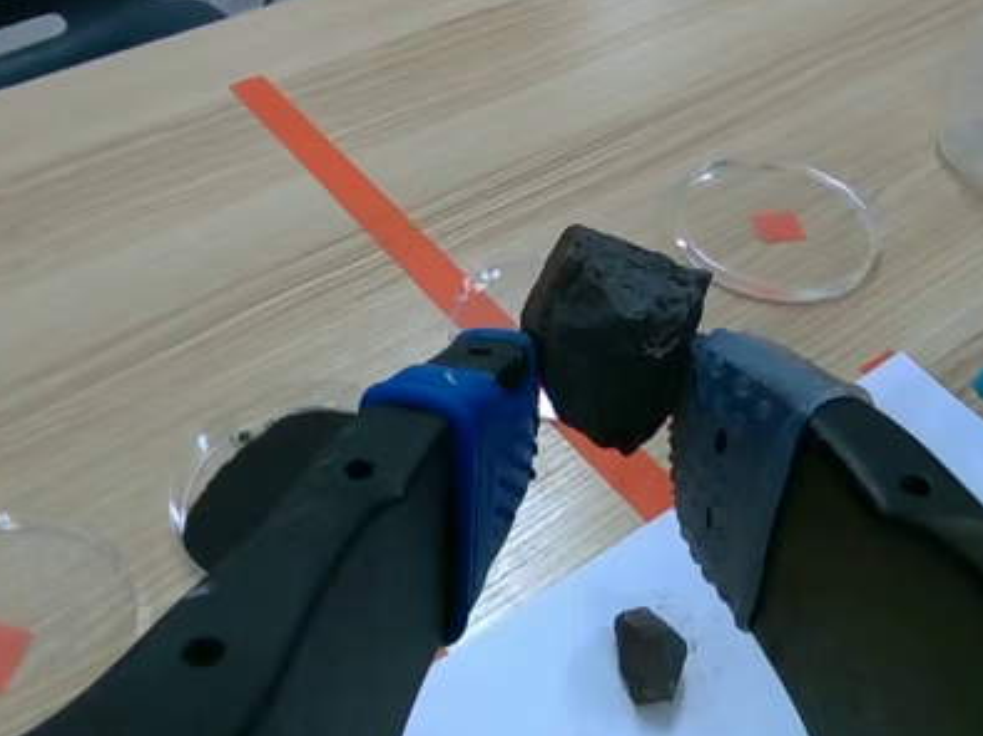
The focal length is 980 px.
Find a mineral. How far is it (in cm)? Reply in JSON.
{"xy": [613, 336], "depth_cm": 14.0}
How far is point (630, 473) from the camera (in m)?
0.348
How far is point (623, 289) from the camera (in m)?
0.143
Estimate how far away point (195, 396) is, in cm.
36.4
